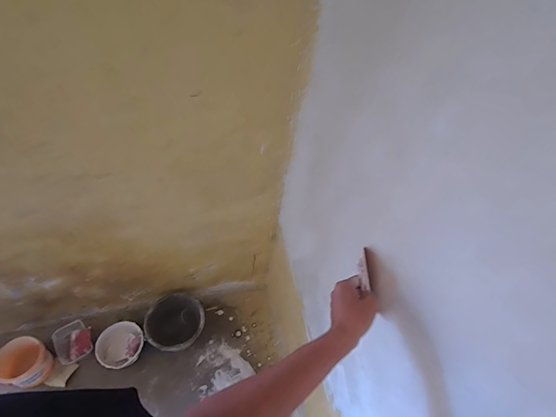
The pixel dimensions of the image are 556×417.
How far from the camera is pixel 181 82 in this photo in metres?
0.736

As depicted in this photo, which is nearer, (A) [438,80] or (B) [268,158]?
(A) [438,80]

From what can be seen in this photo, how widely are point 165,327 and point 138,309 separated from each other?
176 mm

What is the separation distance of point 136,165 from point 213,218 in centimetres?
34.9

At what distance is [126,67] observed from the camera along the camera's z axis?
24.85 inches

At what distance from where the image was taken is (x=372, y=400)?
2.300ft

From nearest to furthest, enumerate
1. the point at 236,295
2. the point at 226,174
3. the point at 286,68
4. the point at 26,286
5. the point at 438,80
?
the point at 438,80 → the point at 286,68 → the point at 226,174 → the point at 26,286 → the point at 236,295

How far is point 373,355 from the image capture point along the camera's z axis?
676 millimetres

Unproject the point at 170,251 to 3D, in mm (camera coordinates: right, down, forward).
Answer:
(-423, 168, 1264)

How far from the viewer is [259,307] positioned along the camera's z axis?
161.2 centimetres

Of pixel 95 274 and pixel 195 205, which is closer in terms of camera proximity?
pixel 195 205

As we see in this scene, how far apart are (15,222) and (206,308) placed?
0.881 m

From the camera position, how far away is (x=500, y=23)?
49.5 centimetres

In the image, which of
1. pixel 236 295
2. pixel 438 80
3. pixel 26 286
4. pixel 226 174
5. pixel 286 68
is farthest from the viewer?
pixel 236 295

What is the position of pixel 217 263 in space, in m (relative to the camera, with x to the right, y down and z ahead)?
(-0.262, 0.237, 1.387)

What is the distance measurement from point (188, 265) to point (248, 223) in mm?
356

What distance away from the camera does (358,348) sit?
0.726m

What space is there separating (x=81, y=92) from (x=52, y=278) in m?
0.848

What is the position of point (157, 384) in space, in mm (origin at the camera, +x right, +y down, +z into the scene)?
(-511, 747, 1369)

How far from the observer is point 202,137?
0.874 meters

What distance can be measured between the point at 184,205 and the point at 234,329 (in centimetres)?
79.8

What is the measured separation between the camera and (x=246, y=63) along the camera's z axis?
2.664 ft

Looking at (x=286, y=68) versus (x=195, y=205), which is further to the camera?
(x=195, y=205)
